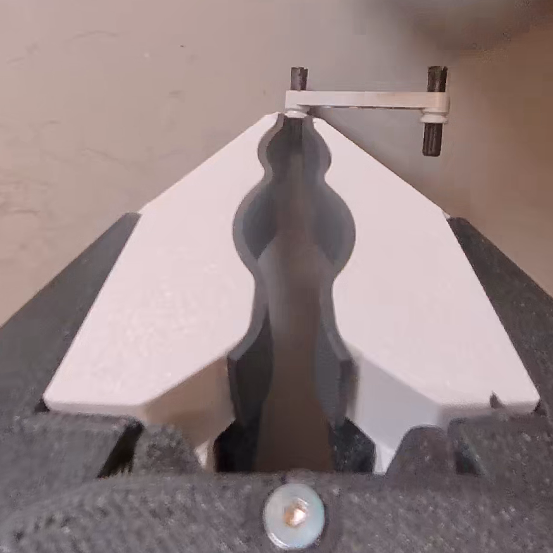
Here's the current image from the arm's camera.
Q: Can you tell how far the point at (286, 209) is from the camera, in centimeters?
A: Around 15.2 cm.
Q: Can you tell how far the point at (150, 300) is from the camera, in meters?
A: Close to 0.082 m.
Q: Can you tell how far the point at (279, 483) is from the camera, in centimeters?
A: About 5.9 cm from the camera.
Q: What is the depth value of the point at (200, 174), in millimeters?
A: Roughly 106 mm.
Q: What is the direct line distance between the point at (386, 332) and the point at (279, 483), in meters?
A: About 0.027 m.
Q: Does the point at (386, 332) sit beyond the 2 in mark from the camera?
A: Yes.
